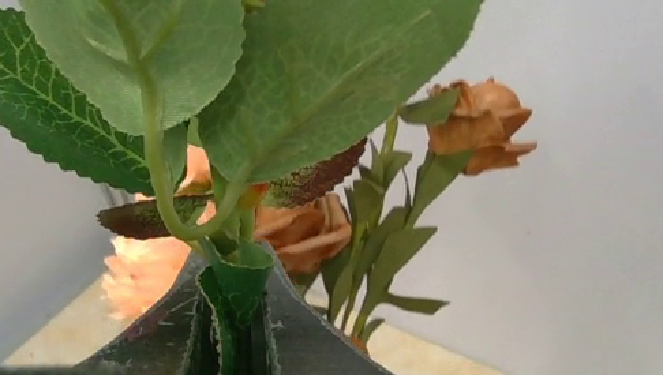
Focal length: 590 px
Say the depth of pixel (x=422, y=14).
around 82 millimeters
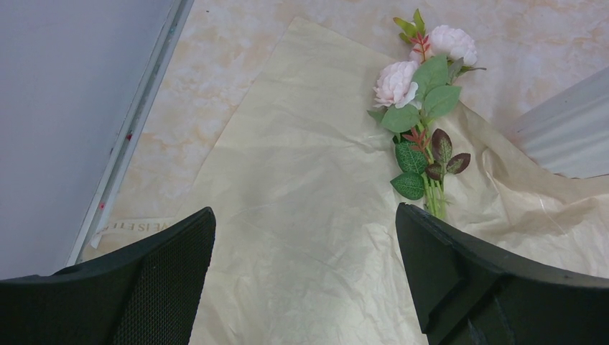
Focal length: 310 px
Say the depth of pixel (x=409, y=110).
around 340 millimeters
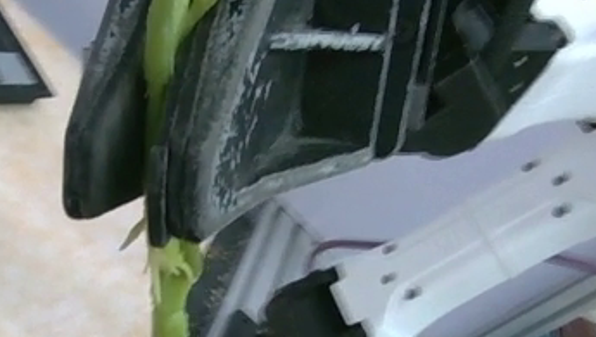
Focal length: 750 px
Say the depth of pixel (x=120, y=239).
around 637 millimeters
